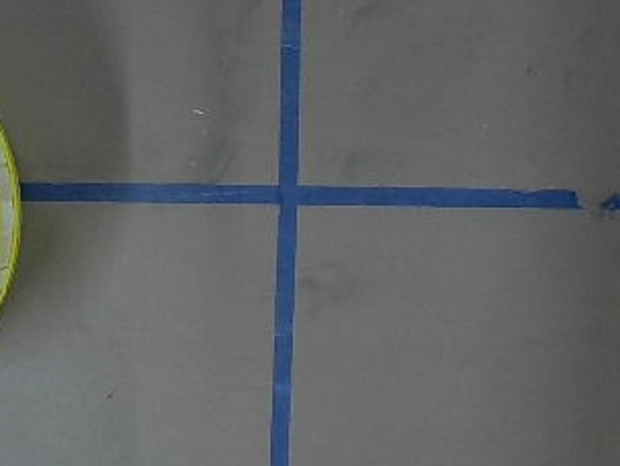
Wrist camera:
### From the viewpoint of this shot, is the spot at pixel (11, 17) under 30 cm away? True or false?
False

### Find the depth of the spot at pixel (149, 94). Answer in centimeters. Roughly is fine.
48 cm

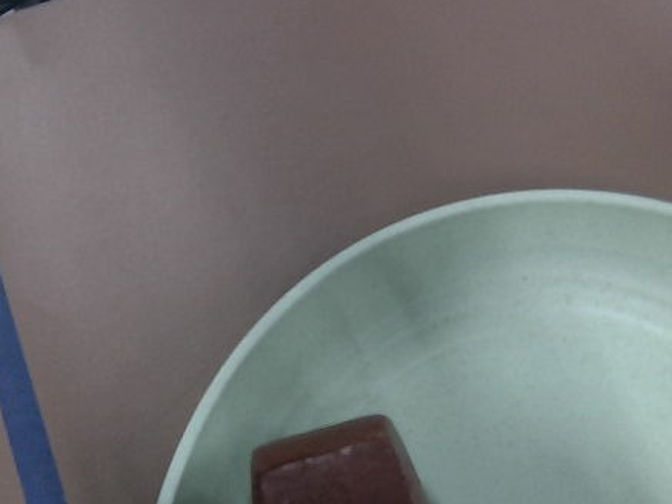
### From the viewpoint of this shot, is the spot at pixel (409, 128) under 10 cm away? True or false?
False

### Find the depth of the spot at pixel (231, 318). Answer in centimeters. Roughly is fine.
20 cm

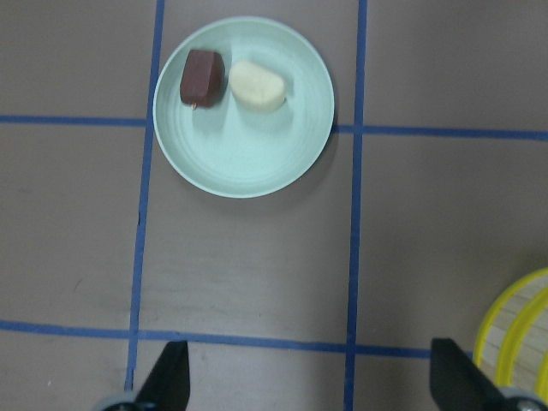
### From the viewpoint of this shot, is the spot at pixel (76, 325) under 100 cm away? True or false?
True

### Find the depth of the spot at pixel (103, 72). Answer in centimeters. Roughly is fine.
48 cm

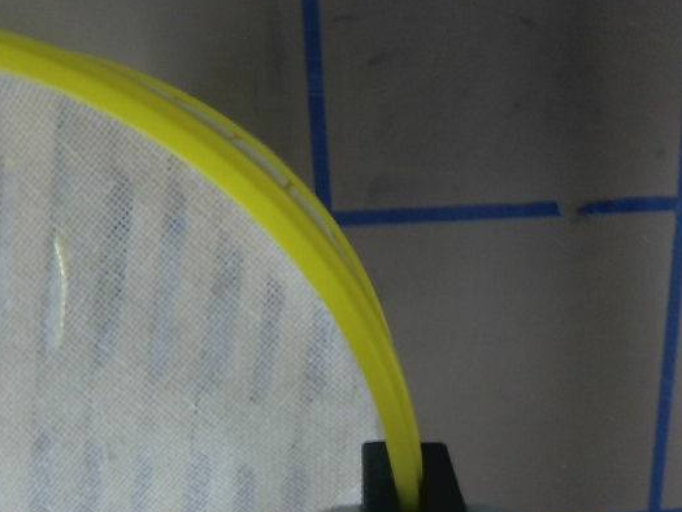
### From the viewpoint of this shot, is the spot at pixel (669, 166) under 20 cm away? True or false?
False

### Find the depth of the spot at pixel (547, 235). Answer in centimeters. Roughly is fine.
39 cm

